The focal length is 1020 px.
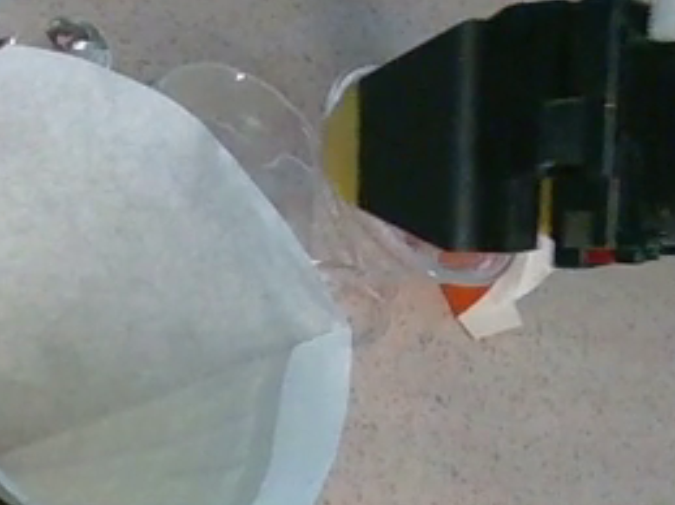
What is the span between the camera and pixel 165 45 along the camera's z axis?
49.7 cm

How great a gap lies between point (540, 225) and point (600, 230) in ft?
0.076

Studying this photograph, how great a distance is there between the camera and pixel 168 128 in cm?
20.5

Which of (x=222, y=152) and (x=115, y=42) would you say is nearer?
(x=222, y=152)

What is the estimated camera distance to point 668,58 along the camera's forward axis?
27.4cm

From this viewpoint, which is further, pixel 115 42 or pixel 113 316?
pixel 115 42

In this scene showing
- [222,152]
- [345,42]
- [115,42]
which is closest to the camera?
[222,152]

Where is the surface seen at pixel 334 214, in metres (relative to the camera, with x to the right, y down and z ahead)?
(-0.003, -0.018, 0.518)

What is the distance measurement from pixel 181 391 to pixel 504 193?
10.7cm

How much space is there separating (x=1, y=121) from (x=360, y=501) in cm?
29.0

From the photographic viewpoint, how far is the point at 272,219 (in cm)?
20.7

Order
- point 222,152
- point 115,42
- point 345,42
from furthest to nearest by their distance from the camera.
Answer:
point 345,42, point 115,42, point 222,152

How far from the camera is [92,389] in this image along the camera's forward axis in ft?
0.735

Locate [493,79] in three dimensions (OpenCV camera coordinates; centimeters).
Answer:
(3.9, -4.4, 27.6)

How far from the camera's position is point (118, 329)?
0.718 ft

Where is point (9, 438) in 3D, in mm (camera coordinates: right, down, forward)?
(-78, 44, 230)

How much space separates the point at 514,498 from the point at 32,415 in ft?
1.079

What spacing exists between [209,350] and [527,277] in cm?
34.6

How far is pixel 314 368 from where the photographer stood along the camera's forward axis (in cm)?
20.6

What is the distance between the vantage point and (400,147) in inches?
11.30

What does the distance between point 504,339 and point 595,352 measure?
0.081 meters

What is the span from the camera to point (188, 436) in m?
0.208

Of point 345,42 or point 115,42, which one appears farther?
point 345,42
